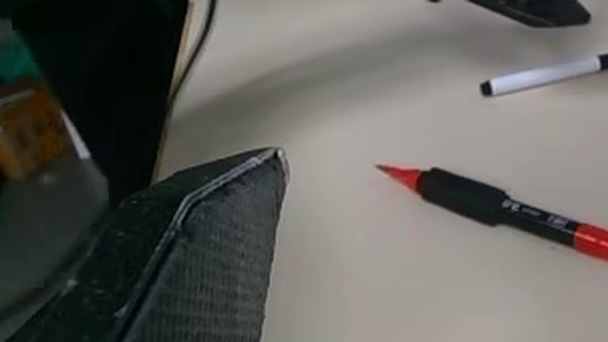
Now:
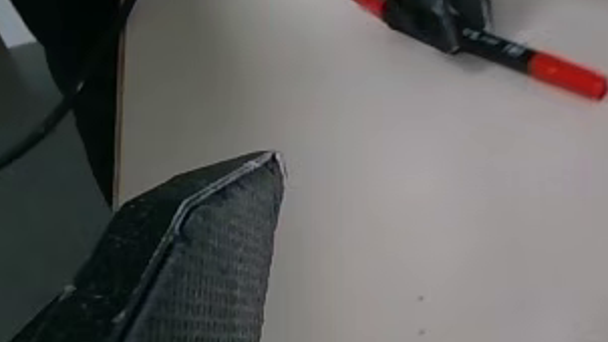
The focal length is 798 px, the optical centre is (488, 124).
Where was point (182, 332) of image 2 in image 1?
on the gripper
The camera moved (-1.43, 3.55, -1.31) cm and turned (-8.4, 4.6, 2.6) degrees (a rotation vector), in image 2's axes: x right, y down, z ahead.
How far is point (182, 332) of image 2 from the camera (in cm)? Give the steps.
Same point in image 1: it moves with the camera, so can't triangulate
Depth: about 7.0 cm
